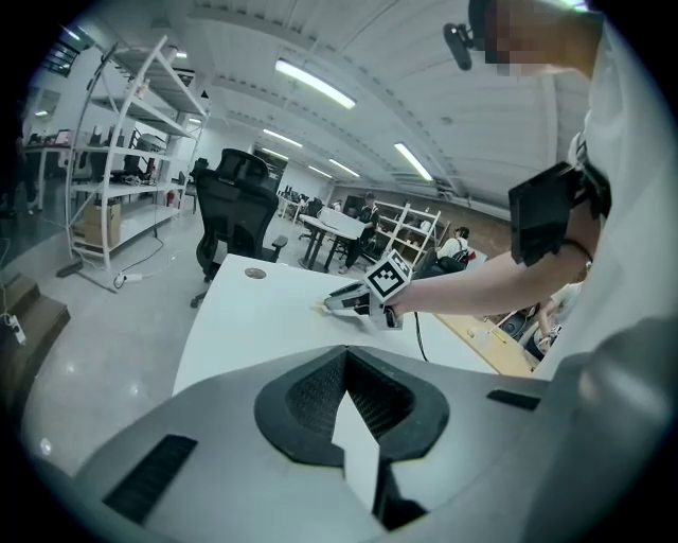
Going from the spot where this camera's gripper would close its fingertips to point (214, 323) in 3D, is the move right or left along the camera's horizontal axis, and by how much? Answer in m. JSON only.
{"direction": "left", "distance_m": 0.217}

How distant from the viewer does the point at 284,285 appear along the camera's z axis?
0.409 meters

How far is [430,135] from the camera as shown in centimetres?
203.5

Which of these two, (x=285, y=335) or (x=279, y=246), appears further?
(x=279, y=246)

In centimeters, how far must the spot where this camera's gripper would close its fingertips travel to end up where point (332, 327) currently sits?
24.3

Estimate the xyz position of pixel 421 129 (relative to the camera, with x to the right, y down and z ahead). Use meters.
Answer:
(1.287, -2.298, 1.980)

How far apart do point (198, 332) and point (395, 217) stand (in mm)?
4833

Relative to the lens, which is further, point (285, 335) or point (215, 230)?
point (215, 230)

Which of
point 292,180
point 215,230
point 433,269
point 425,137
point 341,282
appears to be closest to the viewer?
point 341,282

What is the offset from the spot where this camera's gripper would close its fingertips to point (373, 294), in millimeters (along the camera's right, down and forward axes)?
(52, -4, 198)

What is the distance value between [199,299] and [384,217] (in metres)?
4.550

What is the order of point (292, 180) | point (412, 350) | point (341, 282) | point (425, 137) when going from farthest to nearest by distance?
point (292, 180), point (425, 137), point (341, 282), point (412, 350)

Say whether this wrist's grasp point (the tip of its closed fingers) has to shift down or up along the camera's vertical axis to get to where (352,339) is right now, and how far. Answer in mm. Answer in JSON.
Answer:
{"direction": "down", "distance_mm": 98}

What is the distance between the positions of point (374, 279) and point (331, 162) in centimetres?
625.1

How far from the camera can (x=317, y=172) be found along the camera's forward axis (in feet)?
18.803

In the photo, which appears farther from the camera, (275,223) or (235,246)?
(275,223)

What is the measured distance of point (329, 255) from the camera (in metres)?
2.764

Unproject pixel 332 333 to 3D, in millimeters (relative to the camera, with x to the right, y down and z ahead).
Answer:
(-22, 135, 322)

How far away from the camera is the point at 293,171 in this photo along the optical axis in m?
5.515

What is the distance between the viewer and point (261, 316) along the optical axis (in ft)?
0.918

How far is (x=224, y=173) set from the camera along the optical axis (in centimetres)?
58.3

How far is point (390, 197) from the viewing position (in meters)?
5.125

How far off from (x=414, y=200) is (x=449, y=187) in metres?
1.244

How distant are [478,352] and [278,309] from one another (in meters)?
0.760

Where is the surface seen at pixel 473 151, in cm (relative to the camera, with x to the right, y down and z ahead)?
(210.0, -191.0, 179.4)

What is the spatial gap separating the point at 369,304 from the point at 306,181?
669.7cm

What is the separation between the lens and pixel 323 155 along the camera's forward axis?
4764mm
